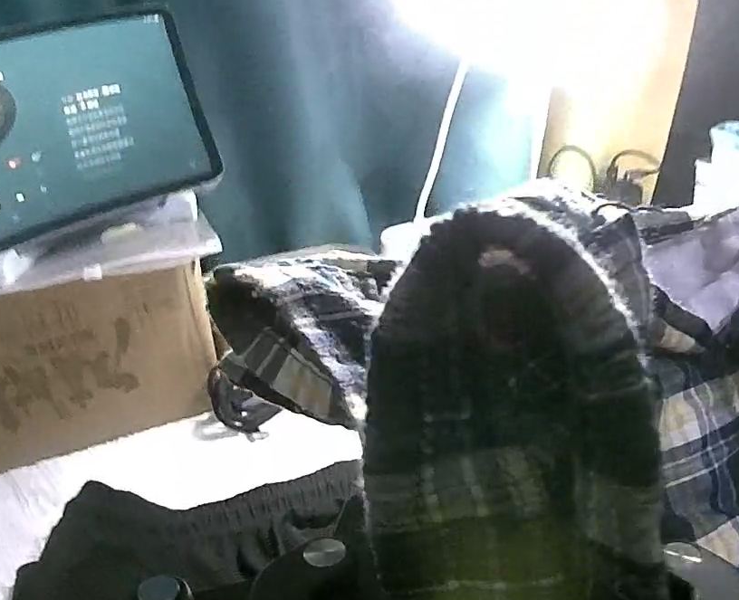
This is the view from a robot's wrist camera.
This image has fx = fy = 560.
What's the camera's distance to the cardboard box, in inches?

13.0 inches

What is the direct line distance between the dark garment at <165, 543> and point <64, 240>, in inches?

7.9 inches

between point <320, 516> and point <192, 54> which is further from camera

Point <192, 54>

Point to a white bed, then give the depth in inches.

<56, 489>, 12.8 inches

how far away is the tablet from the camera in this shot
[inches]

13.3 inches

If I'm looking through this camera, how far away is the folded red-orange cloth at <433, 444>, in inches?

Not in this picture

